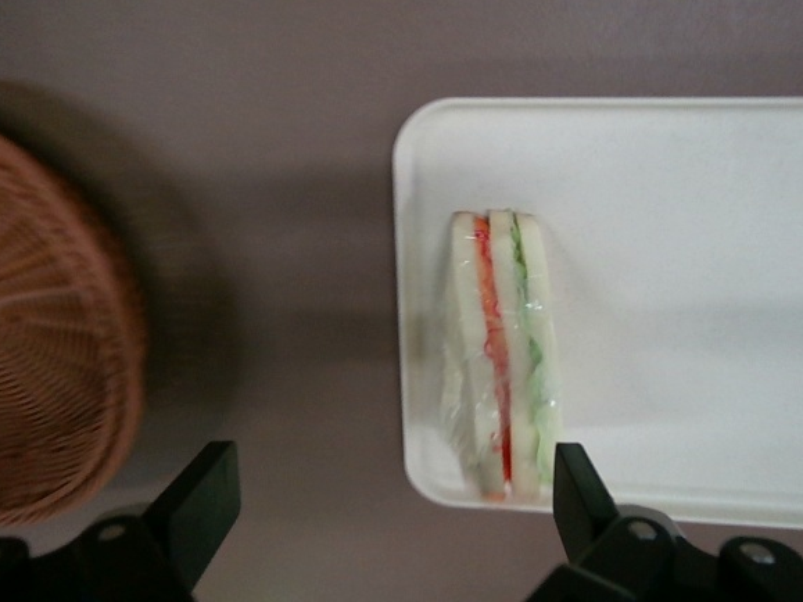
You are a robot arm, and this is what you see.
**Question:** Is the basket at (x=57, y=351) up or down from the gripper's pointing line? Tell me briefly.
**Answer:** You'd move down.

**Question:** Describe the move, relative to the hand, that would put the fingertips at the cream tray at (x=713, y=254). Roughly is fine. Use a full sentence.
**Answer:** Reaching the cream tray at (x=713, y=254) means the fingers travel 17 cm to the right, 4 cm up and 15 cm forward.

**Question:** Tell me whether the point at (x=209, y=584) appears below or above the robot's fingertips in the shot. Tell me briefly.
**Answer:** The point at (x=209, y=584) appears below the robot's fingertips in the shot.

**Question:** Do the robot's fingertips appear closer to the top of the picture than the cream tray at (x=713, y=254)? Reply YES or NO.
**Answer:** NO.

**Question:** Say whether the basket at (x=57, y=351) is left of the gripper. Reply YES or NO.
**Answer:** YES

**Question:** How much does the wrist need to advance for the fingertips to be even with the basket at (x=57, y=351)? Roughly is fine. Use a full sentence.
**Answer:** Counting only the direction the gripper points, the basket at (x=57, y=351) is ahead of the jaw tips by 19 cm.

